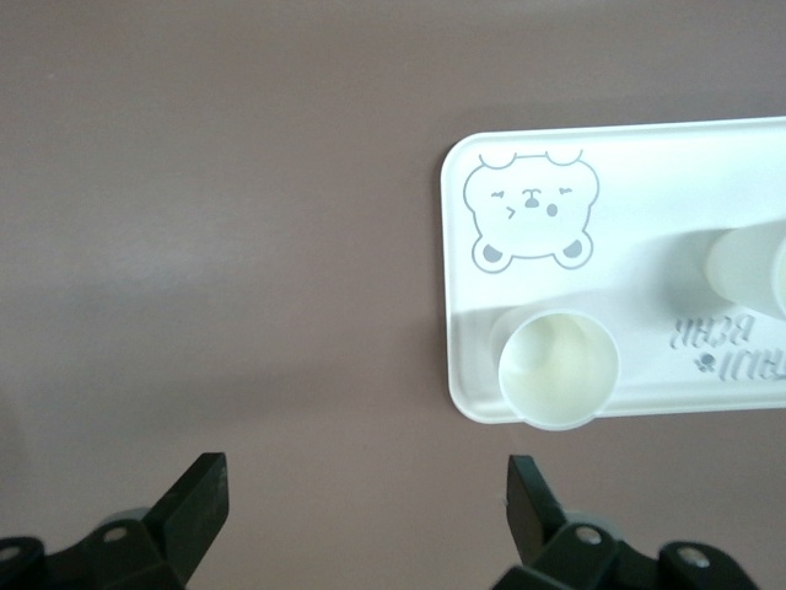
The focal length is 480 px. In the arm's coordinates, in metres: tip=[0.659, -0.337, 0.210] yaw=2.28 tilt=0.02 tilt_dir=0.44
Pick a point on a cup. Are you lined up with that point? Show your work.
Cup: pixel (746, 258)
Spot straight below the gripper: (385, 349)
Error right in the picture ≈ 0.248 m
Error up in the picture ≈ 0.069 m
Picture right, in the arm's axes = (cos(yaw), sin(yaw)) = (cos(2.28), sin(2.28)) = (-0.651, 0.759)
Picture up, in the arm's axes = (-sin(yaw), cos(yaw)) = (-0.759, -0.651)
Move = error right × picture right + error up × picture up = 0.248 × (-0.651, 0.759) + 0.069 × (-0.759, -0.651) = (-0.214, 0.143) m
Goal = tip + move = (0.659, -0.337) + (-0.214, 0.143) = (0.445, -0.194) m
Distance to move = √((-0.214)² + 0.143²) = 0.257 m
Lined up (within 0.02 m)? 0.257 ≥ 0.02, so no
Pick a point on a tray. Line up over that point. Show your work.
Tray: pixel (626, 205)
Spot straight below the gripper: (385, 349)
Error right in the picture ≈ 0.187 m
Error up in the picture ≈ 0.110 m
Picture right, in the arm's axes = (cos(yaw), sin(yaw)) = (cos(2.28), sin(2.28)) = (-0.651, 0.759)
Picture up, in the arm's axes = (-sin(yaw), cos(yaw)) = (-0.759, -0.651)
Move = error right × picture right + error up × picture up = 0.187 × (-0.651, 0.759) + 0.110 × (-0.759, -0.651) = (-0.205, 0.070) m
Goal = tip + move = (0.659, -0.337) + (-0.205, 0.070) = (0.454, -0.267) m
Distance to move = √((-0.205)² + 0.070²) = 0.217 m
Lined up before the move (within 0.02 m)? 0.217 ≥ 0.02, so no
